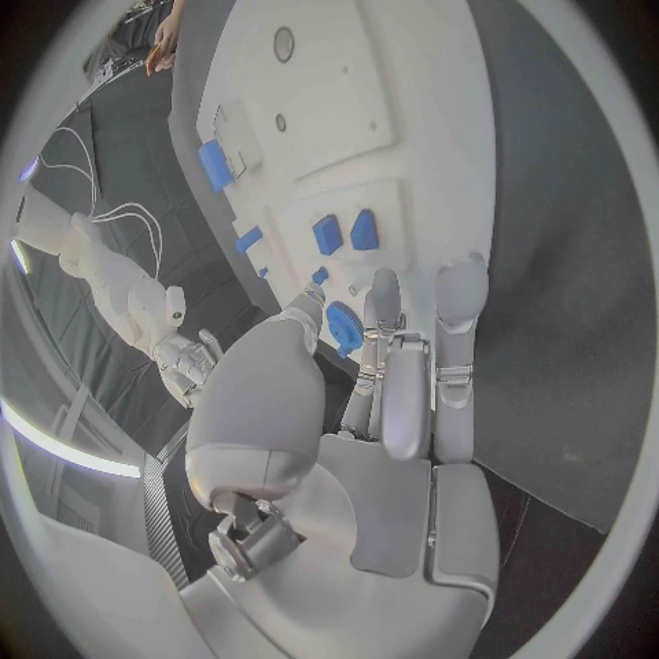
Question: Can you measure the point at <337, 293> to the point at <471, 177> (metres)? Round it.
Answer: About 0.15 metres apart.

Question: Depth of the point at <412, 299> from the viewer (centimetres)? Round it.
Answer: About 14 centimetres.

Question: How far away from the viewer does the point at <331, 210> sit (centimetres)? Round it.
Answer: Roughly 14 centimetres from the viewpoint.

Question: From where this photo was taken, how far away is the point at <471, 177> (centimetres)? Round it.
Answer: It's roughly 7 centimetres from the lens.

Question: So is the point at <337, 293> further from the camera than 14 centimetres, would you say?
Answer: Yes

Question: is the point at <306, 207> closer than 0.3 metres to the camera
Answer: Yes

